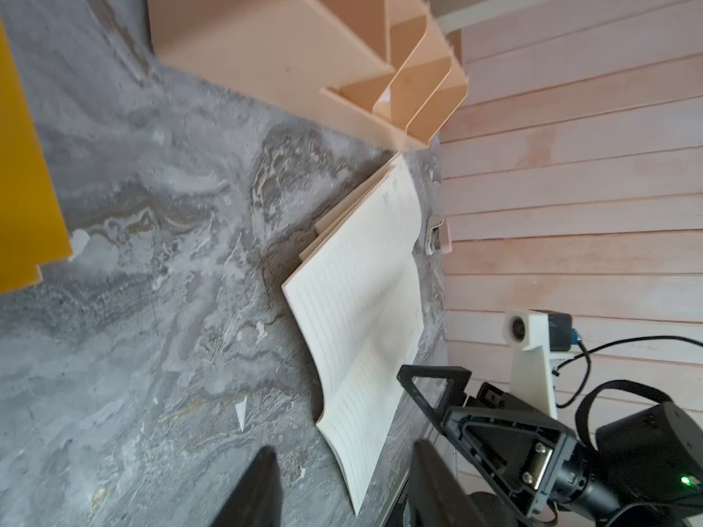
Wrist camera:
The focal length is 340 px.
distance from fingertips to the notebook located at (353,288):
8 inches.
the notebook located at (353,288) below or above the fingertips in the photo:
Above.
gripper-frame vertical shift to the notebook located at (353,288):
Down: 3 inches.
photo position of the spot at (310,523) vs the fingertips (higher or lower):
Lower.
